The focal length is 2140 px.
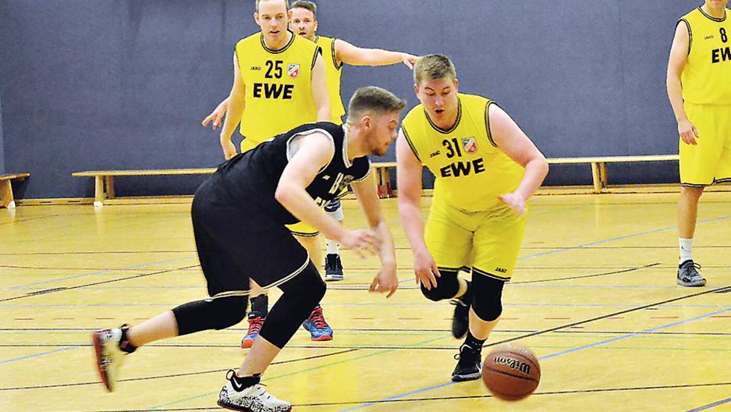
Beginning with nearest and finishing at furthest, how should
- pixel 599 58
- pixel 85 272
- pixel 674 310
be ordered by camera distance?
pixel 674 310, pixel 85 272, pixel 599 58

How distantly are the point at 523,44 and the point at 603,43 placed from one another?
124cm

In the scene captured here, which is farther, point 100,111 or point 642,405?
point 100,111

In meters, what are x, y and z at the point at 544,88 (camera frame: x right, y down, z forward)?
(2.35, -1.54, 28.01)

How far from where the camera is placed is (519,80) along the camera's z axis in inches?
1110

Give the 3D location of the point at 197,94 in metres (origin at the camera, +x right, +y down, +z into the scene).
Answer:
(-2.45, -1.62, 31.23)

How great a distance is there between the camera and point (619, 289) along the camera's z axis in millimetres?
14078

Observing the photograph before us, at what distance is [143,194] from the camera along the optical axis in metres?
32.3

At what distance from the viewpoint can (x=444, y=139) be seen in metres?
9.67

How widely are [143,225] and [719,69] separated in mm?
12239

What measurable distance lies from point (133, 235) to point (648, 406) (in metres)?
15.9

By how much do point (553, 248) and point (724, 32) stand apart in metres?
4.26

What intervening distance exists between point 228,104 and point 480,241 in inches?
146

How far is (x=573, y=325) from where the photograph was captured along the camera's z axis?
11.9 meters

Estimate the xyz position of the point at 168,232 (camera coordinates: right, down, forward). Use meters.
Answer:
(-2.22, 0.29, 24.05)

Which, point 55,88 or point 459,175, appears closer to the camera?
point 459,175

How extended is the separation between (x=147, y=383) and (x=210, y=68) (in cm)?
2103

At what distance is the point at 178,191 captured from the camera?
31.9m

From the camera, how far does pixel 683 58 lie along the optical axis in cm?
1456

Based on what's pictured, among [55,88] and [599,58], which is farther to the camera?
[55,88]

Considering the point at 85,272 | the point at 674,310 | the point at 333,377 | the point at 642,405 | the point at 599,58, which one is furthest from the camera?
the point at 599,58

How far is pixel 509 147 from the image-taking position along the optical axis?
9.48 m

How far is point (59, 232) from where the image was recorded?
2521 centimetres
